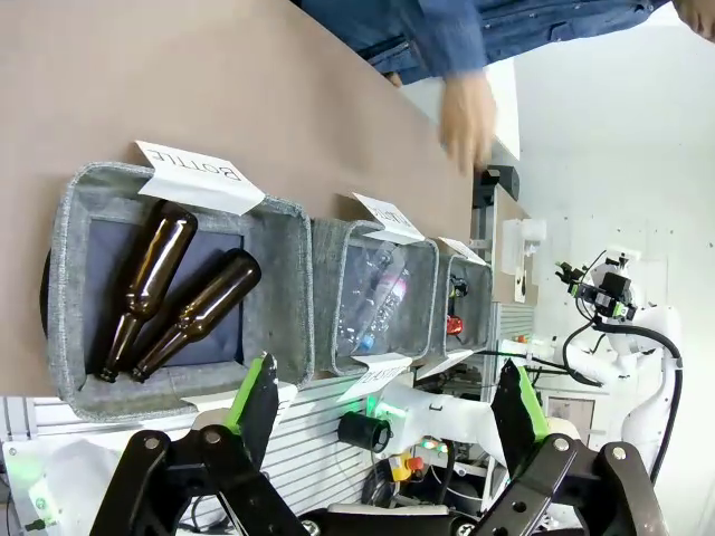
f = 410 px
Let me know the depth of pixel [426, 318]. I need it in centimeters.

76.9 centimeters

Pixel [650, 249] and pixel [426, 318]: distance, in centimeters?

281.9 centimeters

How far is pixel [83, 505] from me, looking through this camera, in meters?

0.378 meters

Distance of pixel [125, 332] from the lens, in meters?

0.363 meters

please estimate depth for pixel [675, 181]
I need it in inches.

95.8 inches

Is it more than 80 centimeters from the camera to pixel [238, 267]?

No

